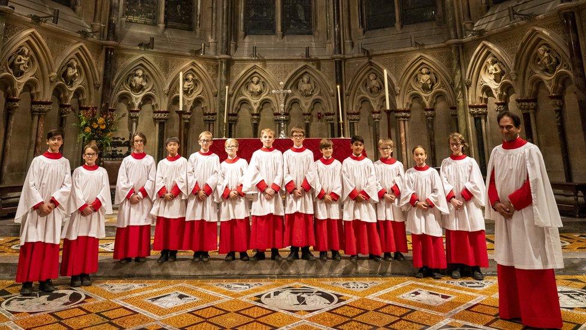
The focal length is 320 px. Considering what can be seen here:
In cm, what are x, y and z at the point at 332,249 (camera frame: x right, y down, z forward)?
(54, 115, 436)

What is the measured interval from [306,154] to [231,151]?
106 cm

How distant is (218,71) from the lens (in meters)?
10.9

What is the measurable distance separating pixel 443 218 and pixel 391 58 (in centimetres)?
798

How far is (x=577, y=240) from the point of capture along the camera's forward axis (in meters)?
5.43

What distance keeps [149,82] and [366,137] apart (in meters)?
7.52

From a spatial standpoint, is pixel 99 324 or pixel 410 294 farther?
pixel 410 294

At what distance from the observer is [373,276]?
4.18 metres

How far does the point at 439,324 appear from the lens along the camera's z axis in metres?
2.72

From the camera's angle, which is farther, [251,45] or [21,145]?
[251,45]

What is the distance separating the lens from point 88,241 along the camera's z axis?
384 cm

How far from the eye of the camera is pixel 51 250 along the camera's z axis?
365 centimetres

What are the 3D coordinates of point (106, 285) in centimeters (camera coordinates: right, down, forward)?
(-226, 145, 387)

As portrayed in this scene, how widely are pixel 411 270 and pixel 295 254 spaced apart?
1.55 metres

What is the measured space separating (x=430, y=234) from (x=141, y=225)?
3.72 metres

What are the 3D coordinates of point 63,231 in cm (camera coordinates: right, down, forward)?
(-272, 78, 379)

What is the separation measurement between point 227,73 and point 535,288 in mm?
10192

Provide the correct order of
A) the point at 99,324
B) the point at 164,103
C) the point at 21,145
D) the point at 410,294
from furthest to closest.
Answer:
the point at 164,103
the point at 21,145
the point at 410,294
the point at 99,324

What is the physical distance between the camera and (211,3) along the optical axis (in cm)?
1132

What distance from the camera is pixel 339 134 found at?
10539 millimetres

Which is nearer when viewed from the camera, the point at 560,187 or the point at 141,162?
the point at 141,162

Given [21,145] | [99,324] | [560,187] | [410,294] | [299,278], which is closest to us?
[99,324]

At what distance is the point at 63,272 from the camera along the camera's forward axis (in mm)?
3750
